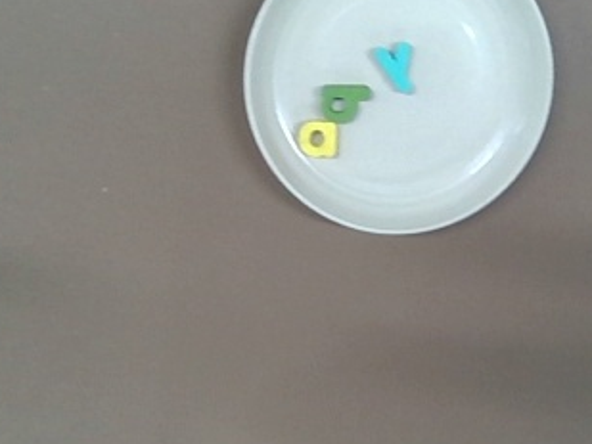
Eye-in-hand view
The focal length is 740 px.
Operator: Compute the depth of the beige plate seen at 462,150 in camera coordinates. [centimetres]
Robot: Around 50.0 centimetres
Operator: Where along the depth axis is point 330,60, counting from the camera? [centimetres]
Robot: Around 48.8 centimetres
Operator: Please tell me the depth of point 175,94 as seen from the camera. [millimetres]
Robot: Around 504 millimetres
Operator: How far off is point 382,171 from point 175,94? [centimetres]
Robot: Around 14.8 centimetres
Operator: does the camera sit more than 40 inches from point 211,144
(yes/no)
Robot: No
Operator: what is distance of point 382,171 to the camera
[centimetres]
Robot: Around 50.6 centimetres
